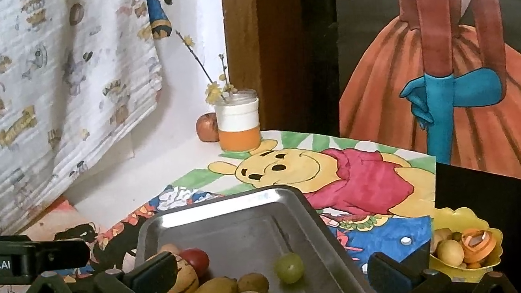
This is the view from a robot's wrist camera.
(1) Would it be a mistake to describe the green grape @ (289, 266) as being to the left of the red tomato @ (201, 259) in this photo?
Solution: Yes
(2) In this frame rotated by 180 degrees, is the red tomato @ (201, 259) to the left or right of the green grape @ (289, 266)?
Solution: Right
